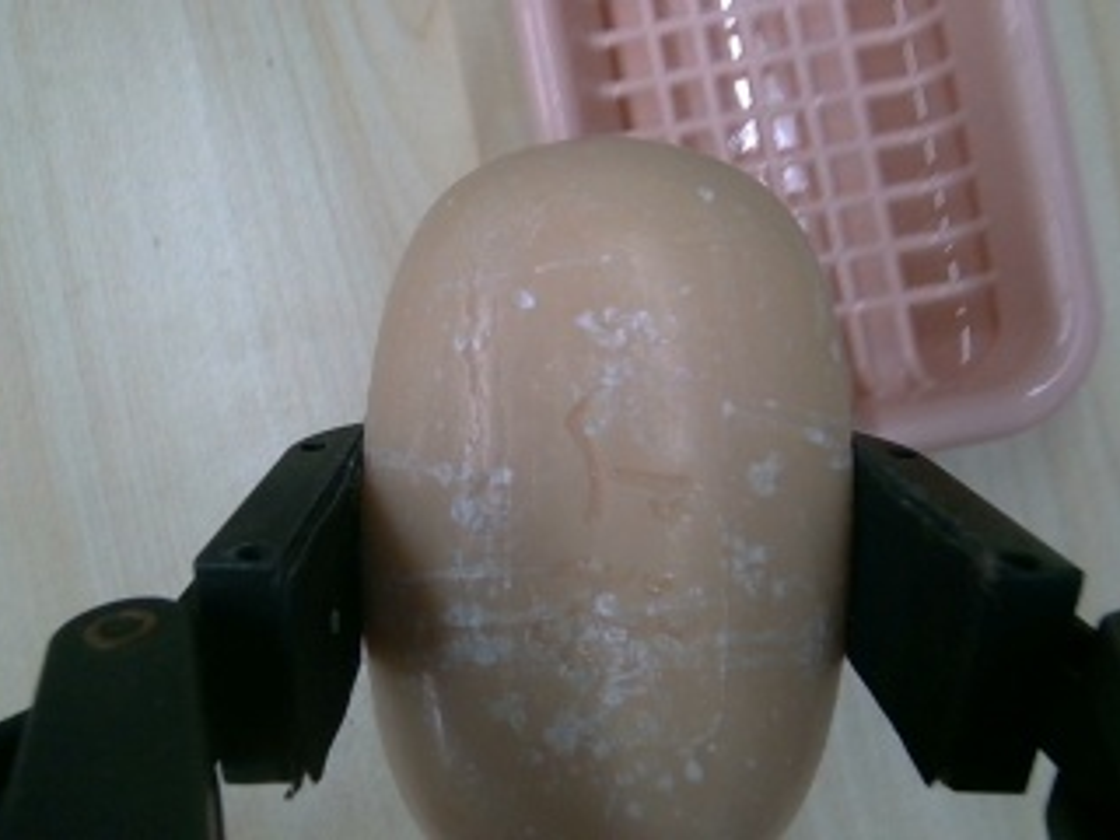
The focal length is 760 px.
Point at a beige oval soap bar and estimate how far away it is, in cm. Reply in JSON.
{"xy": [607, 495], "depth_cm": 7.2}
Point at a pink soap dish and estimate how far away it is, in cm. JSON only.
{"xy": [880, 103], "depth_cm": 13.5}
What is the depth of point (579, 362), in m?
0.072
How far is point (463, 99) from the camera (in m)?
0.158
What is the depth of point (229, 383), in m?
0.160
